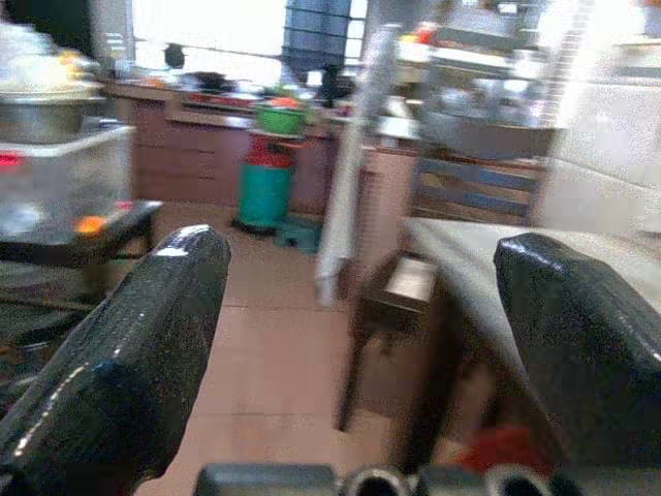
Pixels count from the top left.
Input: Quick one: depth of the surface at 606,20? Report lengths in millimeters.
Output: 1207mm
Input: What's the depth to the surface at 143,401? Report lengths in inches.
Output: 2.4in
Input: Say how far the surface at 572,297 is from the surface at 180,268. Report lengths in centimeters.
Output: 6.9cm
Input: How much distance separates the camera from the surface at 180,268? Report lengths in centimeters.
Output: 7.5cm
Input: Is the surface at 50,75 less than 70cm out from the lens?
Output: No
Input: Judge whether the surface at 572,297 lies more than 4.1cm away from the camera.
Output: Yes
